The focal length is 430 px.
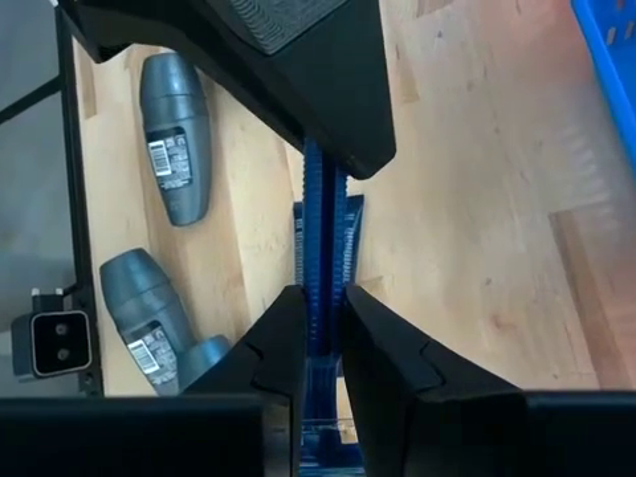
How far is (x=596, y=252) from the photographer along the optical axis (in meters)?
0.208

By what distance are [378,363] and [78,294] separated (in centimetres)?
33.2

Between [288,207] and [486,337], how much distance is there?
0.136 meters

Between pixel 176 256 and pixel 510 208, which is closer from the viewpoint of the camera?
pixel 510 208

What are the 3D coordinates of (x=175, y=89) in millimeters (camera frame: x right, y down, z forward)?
(-92, -96, 271)

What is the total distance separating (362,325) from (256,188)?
0.702 feet

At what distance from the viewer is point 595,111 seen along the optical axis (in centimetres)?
21.4

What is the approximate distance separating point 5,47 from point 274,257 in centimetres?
236.2

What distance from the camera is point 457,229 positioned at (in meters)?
0.233

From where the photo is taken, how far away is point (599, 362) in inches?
8.00

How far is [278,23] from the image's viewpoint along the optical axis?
0.082 metres

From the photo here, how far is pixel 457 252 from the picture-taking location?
0.761 feet

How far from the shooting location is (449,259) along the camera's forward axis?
0.233m

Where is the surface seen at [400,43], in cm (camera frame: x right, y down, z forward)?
(4.8, -11.5, 25.6)

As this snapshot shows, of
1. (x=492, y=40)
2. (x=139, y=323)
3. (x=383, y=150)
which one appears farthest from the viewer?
(x=139, y=323)

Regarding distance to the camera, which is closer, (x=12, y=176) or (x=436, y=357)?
(x=436, y=357)

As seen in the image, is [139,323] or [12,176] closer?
[139,323]

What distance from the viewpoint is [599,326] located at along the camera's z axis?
0.205m

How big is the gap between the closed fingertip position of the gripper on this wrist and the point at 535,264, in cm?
14.9

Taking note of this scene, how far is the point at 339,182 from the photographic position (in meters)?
0.100

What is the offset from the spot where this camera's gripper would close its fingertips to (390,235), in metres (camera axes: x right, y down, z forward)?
(0.037, -0.020, 0.137)

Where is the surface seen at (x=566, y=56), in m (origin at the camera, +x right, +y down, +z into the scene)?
(0.124, -0.091, 0.221)

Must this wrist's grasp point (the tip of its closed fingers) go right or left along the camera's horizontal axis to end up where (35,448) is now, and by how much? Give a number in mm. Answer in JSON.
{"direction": "left", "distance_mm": 27}

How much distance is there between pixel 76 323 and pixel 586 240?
329 millimetres

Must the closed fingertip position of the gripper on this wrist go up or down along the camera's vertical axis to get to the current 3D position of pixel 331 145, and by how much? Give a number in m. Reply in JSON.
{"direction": "up", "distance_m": 0.039}

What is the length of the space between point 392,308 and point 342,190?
0.506 feet

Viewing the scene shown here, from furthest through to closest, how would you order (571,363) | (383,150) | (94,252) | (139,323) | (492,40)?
(94,252), (139,323), (492,40), (571,363), (383,150)
